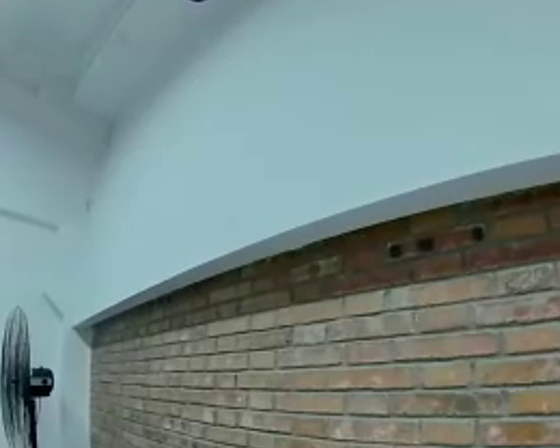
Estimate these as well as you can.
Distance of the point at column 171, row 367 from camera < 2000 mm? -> Yes.
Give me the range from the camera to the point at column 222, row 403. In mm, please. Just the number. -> 999
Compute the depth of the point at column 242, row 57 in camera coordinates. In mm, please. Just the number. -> 1472
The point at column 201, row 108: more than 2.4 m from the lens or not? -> No.
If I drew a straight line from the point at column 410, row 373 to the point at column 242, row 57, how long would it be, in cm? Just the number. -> 143.1
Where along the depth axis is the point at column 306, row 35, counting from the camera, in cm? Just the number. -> 115.9
